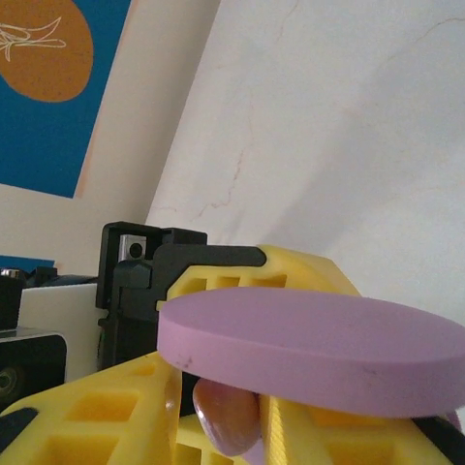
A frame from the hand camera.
The separation between the fingertips and the lid @ (314,349) measures 4.4 centimeters.
